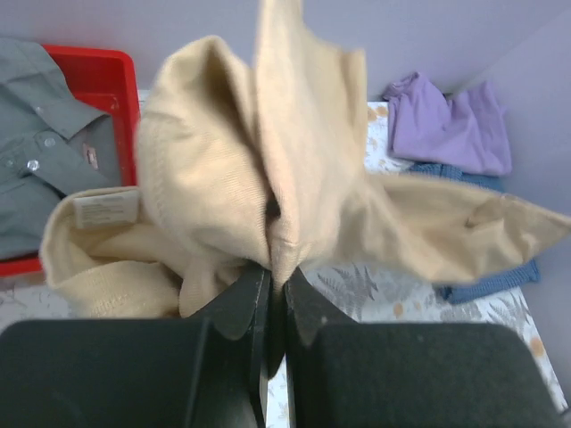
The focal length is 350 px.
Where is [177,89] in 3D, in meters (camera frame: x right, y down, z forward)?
(-0.031, -0.039, 0.106)

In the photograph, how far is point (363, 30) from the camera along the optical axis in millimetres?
567

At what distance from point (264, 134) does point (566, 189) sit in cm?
81.1

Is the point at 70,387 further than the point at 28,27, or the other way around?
the point at 28,27

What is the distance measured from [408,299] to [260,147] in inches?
23.11

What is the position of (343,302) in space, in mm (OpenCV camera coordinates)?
(108, 140, 575)

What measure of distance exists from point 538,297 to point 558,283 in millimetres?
52

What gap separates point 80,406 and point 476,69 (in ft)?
3.132

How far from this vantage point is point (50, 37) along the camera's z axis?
0.437m

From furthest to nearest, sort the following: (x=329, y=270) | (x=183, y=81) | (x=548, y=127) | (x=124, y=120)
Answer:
(x=548, y=127) > (x=329, y=270) > (x=124, y=120) > (x=183, y=81)

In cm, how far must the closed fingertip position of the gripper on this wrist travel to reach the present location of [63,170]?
37.3

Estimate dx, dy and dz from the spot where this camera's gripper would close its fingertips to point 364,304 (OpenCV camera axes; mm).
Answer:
(146, 129, 439)

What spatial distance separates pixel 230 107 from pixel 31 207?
14.90 inches

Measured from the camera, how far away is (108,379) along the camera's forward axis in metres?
0.030

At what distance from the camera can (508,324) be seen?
70.2cm

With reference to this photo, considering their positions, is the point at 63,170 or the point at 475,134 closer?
the point at 63,170

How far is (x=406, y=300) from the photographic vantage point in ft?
2.045

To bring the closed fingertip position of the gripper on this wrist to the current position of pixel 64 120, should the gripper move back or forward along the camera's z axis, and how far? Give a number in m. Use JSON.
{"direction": "forward", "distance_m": 0.289}

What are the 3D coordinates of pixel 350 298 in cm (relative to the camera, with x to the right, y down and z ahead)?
(11.9, 13.5, 58.2)

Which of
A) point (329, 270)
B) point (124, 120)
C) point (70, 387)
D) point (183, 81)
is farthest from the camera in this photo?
point (329, 270)

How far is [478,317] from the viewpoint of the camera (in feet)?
2.214

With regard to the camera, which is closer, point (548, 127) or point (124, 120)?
point (124, 120)

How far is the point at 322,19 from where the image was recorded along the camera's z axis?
52.0cm

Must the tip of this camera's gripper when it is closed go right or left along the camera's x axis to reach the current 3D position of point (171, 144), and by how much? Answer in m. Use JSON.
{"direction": "left", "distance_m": 0.032}

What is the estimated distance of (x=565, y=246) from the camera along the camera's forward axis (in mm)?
701

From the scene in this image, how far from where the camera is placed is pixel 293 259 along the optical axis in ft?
0.387
